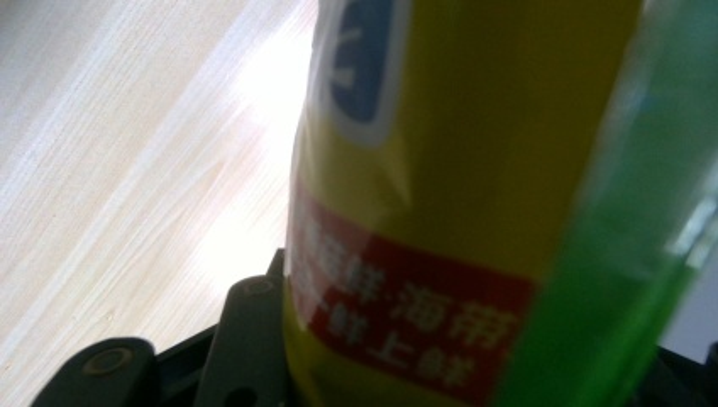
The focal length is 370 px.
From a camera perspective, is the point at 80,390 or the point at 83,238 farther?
the point at 83,238

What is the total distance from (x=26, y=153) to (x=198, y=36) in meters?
0.099

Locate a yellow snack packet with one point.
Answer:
(458,195)

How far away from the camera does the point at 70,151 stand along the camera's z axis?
183 mm

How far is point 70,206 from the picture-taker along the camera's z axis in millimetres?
202

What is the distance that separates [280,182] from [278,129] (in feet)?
0.226

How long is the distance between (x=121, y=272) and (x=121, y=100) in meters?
0.138

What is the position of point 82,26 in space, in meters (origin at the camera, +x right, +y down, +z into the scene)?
(-0.117, -0.075, 0.154)

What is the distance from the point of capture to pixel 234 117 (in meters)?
0.258

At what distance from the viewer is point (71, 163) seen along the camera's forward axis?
18.8 centimetres

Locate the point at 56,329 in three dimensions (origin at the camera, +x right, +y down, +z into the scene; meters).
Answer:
(-0.208, 0.087, 0.252)

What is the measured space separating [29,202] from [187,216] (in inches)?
4.16

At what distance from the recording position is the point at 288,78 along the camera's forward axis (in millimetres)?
278

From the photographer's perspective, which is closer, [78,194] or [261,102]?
[78,194]

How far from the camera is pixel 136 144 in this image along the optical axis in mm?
210

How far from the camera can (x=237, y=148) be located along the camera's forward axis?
28.2cm

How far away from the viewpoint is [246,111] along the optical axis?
0.264m

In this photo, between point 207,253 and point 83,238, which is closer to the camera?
point 83,238
